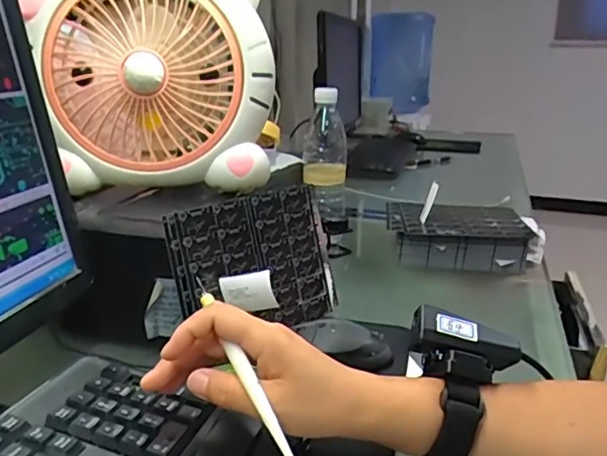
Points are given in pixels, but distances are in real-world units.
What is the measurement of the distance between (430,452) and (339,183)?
0.504 meters

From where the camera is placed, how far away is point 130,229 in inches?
19.75

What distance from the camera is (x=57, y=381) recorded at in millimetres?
416

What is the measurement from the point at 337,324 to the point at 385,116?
5.579 ft

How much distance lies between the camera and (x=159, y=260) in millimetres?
498

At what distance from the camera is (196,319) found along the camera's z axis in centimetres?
34.4

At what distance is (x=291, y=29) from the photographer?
1.739 metres

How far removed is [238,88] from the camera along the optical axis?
1.847ft

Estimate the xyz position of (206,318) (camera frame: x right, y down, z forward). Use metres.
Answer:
(-0.061, 0.057, 0.342)

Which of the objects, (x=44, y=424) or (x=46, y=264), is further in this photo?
(x=46, y=264)

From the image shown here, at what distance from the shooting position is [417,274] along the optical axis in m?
0.723

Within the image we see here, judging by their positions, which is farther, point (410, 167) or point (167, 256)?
point (410, 167)

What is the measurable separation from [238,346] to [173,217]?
179 millimetres

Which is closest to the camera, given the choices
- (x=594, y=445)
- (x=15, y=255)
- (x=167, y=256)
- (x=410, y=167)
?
(x=594, y=445)

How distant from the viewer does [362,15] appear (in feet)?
5.772

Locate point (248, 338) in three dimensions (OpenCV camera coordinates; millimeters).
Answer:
(-34, 69, 340)

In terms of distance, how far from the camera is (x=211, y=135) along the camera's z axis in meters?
0.579

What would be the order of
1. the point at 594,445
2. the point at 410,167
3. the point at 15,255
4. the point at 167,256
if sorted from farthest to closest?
the point at 410,167 → the point at 167,256 → the point at 15,255 → the point at 594,445

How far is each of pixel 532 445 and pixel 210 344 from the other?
21.6cm

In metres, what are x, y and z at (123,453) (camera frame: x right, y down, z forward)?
(-0.116, 0.146, 0.352)

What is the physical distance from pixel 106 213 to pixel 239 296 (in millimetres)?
157

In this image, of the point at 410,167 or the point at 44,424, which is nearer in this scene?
the point at 44,424

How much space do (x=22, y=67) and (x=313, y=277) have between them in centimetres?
33.6
